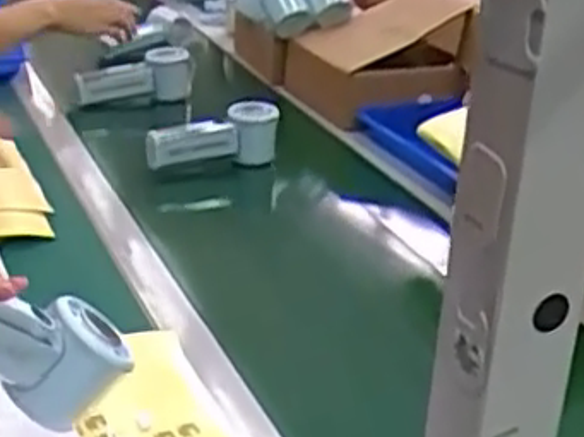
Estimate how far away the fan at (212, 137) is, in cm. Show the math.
Edges: (145, 138), (276, 132)
Real size ~ 14.7 cm
Size in pixels = sqrt((276 - 145)**2 + (138 - 132)**2) = 131 px
Focal length ~ 1050 px
Distance = focal length * real size / size in pixels = 1050 * 14.7 / 131 = 117.8 cm
